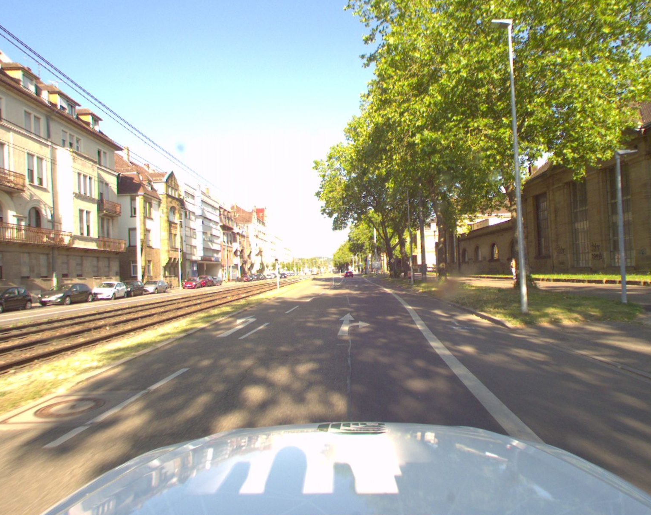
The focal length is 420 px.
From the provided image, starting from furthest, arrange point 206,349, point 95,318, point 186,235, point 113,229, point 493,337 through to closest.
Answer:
point 186,235
point 113,229
point 95,318
point 493,337
point 206,349

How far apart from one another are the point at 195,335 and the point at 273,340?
2.38 meters

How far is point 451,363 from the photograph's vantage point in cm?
692

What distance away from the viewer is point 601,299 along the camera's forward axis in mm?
14040

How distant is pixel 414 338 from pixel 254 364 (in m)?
4.18

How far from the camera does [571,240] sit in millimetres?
29635

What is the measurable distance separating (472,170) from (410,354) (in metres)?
10.2

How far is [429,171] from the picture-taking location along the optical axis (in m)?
15.1

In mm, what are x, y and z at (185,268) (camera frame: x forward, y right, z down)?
(65476, -21494, 1805)

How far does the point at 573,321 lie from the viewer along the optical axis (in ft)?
34.6

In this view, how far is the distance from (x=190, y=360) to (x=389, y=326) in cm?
610

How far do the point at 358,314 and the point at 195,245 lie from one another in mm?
59943

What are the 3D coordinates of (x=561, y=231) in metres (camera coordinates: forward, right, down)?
(30.58, 17.90, -1.92)

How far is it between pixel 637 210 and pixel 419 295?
13.1 metres

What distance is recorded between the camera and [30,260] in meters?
32.7

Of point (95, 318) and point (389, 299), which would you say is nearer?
point (95, 318)

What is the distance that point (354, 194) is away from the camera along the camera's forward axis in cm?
4479

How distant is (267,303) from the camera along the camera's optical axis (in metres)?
21.8

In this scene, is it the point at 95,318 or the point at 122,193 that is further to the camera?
the point at 122,193

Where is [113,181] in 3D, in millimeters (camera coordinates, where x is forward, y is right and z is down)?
(45426, -22399, -7864)

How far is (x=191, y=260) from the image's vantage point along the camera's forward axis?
223 feet

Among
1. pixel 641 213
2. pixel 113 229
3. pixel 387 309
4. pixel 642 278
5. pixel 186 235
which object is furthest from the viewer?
pixel 186 235

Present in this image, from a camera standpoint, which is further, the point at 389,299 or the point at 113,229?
the point at 113,229
